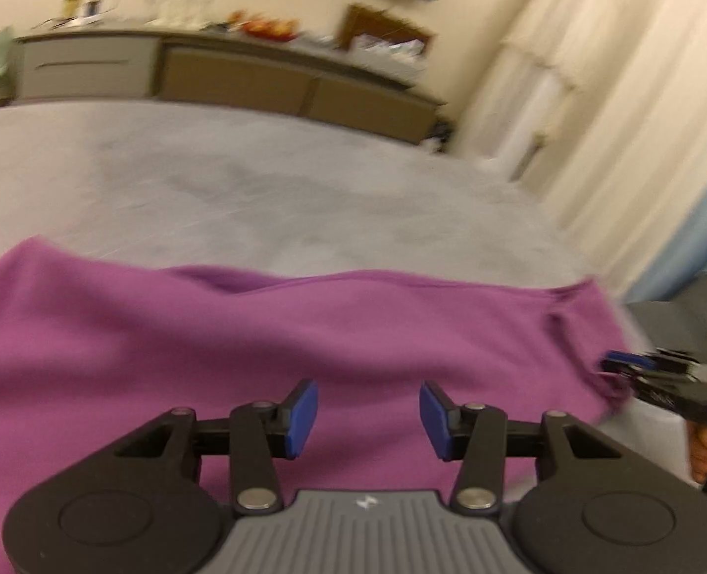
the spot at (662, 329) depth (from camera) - 71.3 centimetres.
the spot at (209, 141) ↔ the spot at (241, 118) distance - 9.2 centimetres.
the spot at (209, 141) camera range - 36.7 centimetres.
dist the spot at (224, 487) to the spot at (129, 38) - 139.8 centimetres.
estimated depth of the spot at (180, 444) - 7.5 centimetres.
